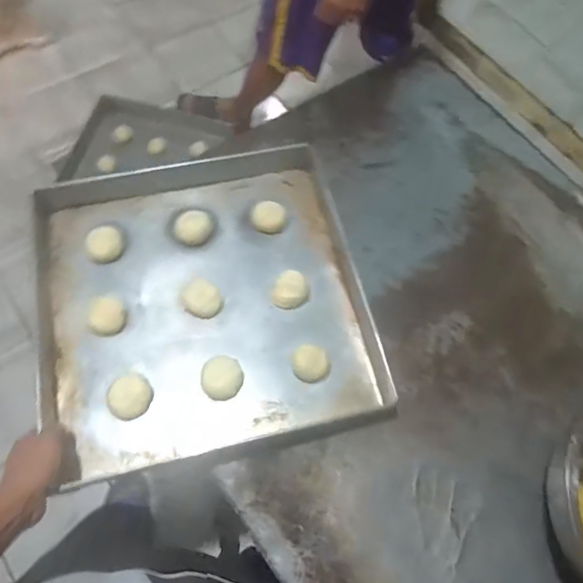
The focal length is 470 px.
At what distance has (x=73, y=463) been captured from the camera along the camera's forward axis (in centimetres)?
61.5

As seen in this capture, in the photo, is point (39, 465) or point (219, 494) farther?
point (219, 494)

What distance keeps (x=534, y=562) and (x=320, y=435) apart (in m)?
0.331

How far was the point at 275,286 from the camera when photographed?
75.5 cm

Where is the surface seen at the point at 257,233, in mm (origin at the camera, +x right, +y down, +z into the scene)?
(-58, -99, 801)

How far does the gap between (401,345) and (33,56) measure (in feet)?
6.235

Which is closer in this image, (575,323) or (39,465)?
(39,465)

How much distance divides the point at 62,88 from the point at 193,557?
5.978ft

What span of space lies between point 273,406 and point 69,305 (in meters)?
0.344

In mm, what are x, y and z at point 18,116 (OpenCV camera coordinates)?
(-1017, -653, 1748)

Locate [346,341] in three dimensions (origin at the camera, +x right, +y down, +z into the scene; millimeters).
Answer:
(85, 77, 730)

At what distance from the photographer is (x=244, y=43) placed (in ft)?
6.297

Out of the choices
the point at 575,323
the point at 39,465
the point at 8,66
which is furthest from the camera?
the point at 8,66

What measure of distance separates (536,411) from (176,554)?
54.0cm

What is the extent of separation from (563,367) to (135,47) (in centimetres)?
205.2

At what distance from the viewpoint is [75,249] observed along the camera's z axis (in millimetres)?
739

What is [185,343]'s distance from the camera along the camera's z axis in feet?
2.346

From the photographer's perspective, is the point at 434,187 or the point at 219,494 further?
the point at 434,187

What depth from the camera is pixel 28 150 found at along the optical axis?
174.6cm

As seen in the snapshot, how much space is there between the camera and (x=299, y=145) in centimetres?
80.1

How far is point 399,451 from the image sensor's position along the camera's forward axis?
674mm

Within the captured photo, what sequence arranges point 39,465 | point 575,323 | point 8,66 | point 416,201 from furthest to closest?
point 8,66 → point 416,201 → point 575,323 → point 39,465

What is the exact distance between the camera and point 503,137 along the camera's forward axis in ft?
3.017
